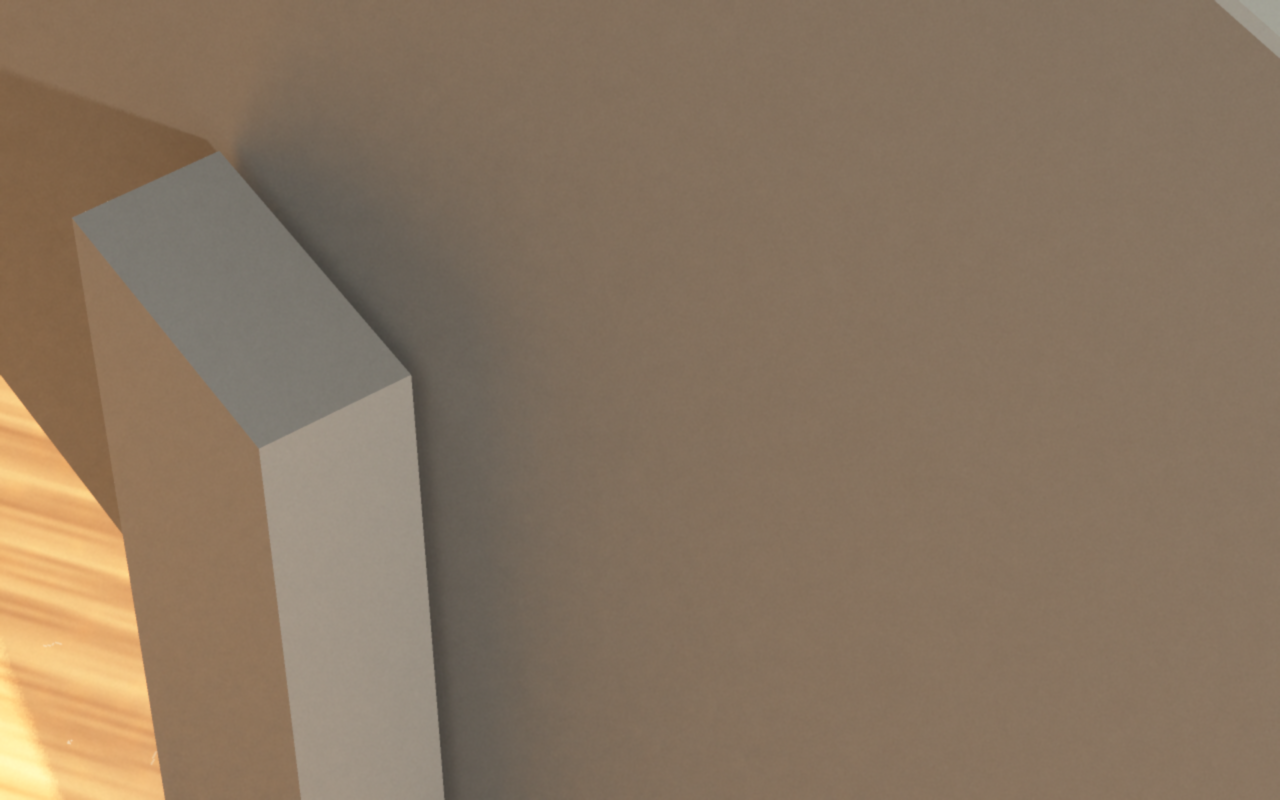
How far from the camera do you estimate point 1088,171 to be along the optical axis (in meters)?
0.408

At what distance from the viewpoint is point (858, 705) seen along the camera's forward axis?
51.4 centimetres

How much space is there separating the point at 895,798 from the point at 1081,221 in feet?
0.406

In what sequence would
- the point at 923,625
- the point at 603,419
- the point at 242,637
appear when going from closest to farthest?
1. the point at 923,625
2. the point at 603,419
3. the point at 242,637

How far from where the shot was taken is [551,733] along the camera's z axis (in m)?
0.619

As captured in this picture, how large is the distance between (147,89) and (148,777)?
28.2 cm

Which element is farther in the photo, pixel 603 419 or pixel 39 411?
pixel 39 411

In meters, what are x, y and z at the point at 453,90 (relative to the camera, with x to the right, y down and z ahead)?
(-0.024, -0.040, 0.542)

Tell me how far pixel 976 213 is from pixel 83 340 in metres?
0.342

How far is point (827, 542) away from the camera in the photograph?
1.644 ft

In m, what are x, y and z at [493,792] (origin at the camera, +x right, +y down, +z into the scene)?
(-0.023, 0.061, 0.655)

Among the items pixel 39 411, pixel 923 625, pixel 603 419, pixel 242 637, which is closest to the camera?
pixel 923 625

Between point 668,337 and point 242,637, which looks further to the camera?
point 242,637

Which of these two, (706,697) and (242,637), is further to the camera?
(242,637)

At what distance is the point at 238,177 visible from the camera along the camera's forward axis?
0.626 m

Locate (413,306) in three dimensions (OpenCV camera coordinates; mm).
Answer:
(-32, -13, 591)

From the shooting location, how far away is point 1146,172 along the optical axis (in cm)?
39.8

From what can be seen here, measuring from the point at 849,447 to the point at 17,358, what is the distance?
34.0cm

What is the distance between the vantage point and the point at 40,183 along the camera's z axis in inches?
28.63

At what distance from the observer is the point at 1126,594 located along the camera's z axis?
1.442 feet

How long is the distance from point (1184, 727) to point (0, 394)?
57.5cm

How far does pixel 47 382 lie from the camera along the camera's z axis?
78.1 cm

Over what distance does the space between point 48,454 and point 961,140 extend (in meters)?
0.564
